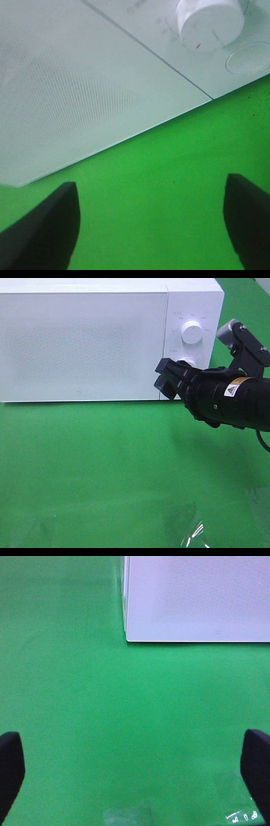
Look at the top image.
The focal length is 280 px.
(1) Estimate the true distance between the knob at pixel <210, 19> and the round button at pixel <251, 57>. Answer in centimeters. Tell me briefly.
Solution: They're about 6.6 centimetres apart.
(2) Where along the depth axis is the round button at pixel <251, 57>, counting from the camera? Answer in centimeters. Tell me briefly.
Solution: 19.4 centimetres.
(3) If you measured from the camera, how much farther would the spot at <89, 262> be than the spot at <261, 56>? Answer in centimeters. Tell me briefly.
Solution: Around 10.8 centimetres deeper.
